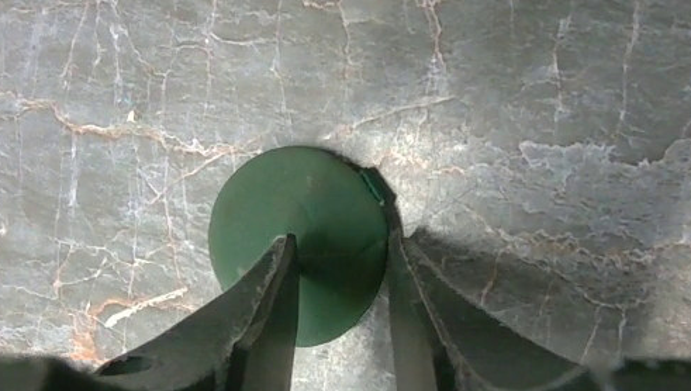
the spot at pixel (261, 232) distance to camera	6.3 inches
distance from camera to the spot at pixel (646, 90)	5.2 inches
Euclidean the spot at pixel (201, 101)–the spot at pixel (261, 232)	1.8 inches
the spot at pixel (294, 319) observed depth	5.1 inches
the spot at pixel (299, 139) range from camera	6.5 inches
